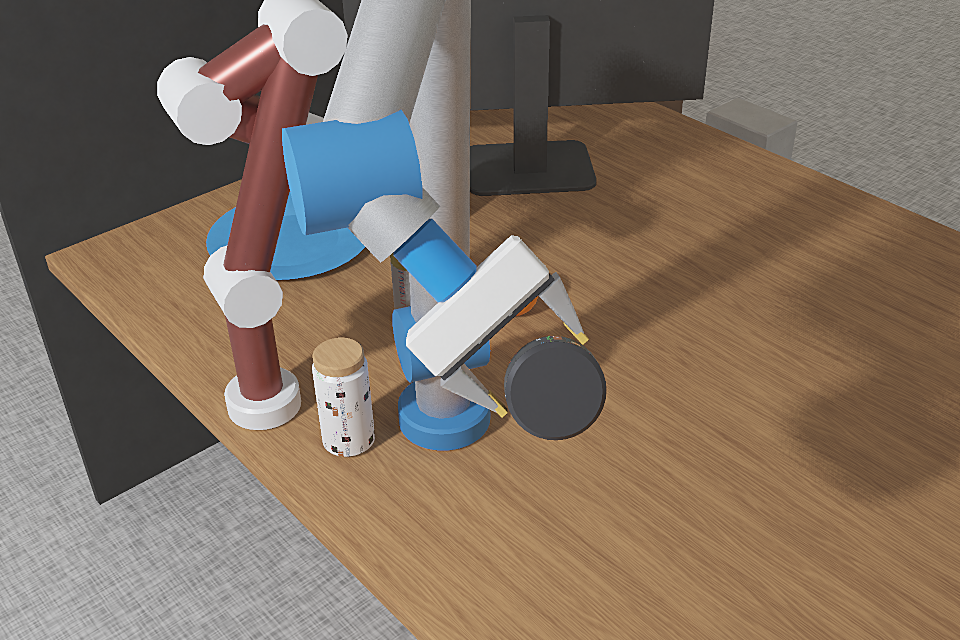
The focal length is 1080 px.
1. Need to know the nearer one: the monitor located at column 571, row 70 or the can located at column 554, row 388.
the can
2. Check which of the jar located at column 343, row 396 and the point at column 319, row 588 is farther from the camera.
the point at column 319, row 588
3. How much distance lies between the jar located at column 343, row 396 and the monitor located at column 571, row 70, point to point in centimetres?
79 cm
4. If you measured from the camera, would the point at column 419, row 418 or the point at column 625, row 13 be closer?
the point at column 419, row 418
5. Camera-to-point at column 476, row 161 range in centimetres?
190 cm
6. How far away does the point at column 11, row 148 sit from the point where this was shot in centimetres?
171 cm
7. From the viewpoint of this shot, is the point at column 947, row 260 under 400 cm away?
yes
